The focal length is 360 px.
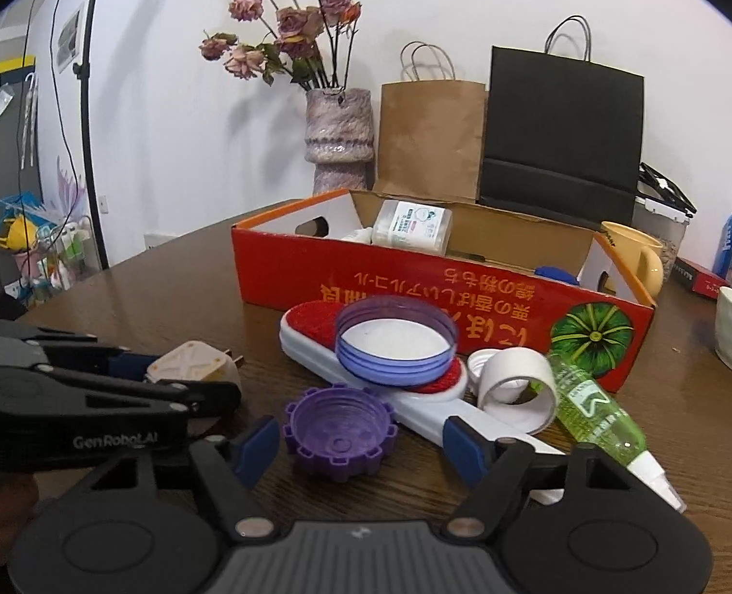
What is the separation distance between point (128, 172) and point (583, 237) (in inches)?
57.76

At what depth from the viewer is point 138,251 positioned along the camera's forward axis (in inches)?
50.22

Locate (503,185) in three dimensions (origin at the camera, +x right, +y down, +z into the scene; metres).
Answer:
(0.217, -0.183, 0.529)

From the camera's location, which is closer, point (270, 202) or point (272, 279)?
point (272, 279)

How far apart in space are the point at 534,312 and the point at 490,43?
58.9 cm

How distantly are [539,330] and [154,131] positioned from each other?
4.215 ft

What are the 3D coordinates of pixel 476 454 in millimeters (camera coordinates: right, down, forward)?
(34, 47, 97)

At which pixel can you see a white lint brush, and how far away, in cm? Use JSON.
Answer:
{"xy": [313, 349], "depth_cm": 21.3}

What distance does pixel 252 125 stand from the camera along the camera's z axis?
0.823 metres

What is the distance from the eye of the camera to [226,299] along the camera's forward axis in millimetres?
328

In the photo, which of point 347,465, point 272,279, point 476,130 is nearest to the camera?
point 347,465

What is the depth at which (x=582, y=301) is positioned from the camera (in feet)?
0.655

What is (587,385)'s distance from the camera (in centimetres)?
17.2

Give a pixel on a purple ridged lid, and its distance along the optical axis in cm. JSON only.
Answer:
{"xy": [343, 436], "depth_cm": 16.1}

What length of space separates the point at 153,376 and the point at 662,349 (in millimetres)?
421

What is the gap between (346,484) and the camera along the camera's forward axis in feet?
0.503

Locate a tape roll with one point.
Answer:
[517, 384]

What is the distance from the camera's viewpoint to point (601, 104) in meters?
0.400

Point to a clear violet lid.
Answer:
[395,347]

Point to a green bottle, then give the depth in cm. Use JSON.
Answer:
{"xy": [597, 414], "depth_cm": 15.6}

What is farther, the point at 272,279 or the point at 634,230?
the point at 634,230

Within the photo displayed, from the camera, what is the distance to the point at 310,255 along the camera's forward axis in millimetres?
266
